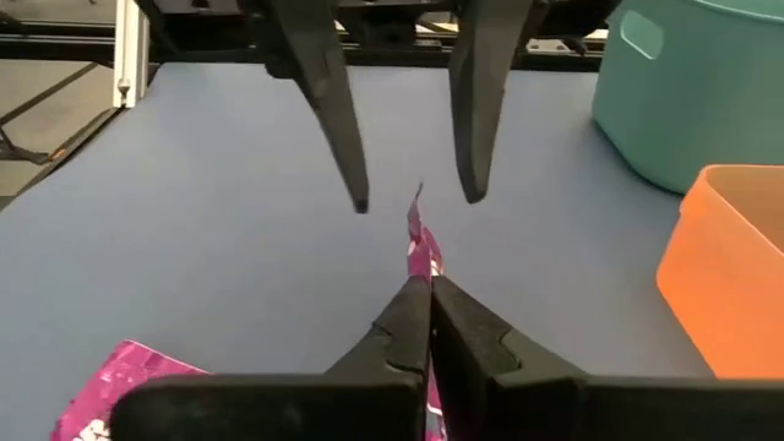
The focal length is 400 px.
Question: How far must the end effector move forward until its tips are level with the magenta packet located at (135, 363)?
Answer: 1.5 inches

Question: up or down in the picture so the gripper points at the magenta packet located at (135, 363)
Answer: down

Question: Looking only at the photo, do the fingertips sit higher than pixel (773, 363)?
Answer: yes

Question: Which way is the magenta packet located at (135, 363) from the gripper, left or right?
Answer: left

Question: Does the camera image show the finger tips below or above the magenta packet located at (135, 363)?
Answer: above

